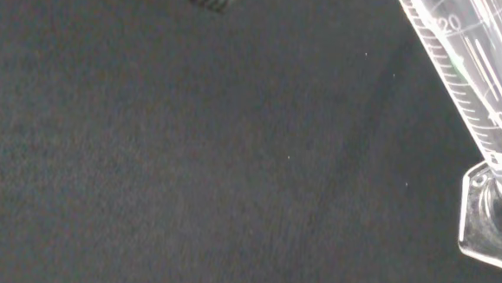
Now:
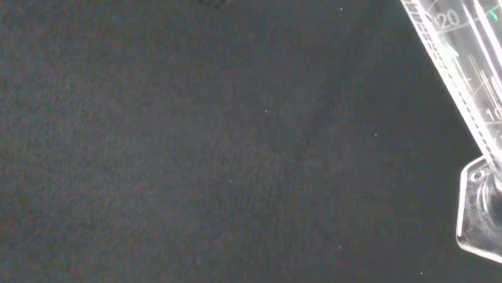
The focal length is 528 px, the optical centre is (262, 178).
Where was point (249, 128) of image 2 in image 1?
[270, 176]
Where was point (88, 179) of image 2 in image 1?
[102, 227]
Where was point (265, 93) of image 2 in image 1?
[287, 139]
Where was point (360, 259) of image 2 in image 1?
out of view
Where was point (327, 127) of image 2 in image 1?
[353, 175]
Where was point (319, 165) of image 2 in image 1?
[345, 215]
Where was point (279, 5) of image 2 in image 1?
[301, 50]
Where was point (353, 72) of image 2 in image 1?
[380, 118]
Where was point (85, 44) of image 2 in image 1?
[103, 89]
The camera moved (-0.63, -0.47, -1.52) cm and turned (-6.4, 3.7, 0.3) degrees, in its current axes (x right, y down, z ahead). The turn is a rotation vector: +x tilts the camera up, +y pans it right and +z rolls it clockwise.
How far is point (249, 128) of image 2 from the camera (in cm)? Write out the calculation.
In image 1: (270, 176)
Lens distortion: small
With the camera's turn undone = (270, 176) rotated by (6.4, -3.7, -0.3) degrees = (236, 117)
Parallax in x = 236 - 249 = -13 px
Pixels from centre = 236 - 262 = -26 px
Depth = (focal length * move right - pixels from centre * move ahead) / parallax = (528 * (-0.63) - (-26) * (-1.52)) / (-13) = (-332.64 - 39.52) / (-13) = -372.16 / (-13) = 28.6 cm
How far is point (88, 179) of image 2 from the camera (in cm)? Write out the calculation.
In image 1: (102, 227)
Lens distortion: small
With the camera's turn undone = (102, 227) rotated by (6.4, -3.7, -0.3) degrees = (65, 169)
Parallax in x = 65 - 88 = -23 px
Pixels from centre = 65 - 262 = -197 px
Depth = (focal length * move right - pixels from centre * move ahead) / parallax = (528 * (-0.63) - (-197) * (-1.52)) / (-23) = (-332.64 - 299.44) / (-23) = -632.08 / (-23) = 27.5 cm
